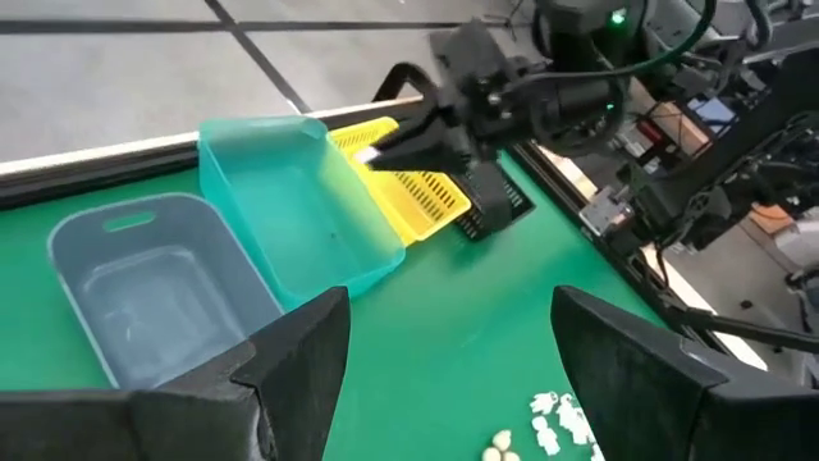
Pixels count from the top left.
Checking the grey-blue plastic bin seen at [166, 288] against the yellow bin seen at [419, 197], the one nearer my gripper is the grey-blue plastic bin.
In the photo, the teal plastic bin seen at [283, 186] is found to the left of the gripper.
Ignoring sideways offset, the teal plastic bin seen at [283, 186] is ahead of the fingertips along the tool axis by 34.1 cm.
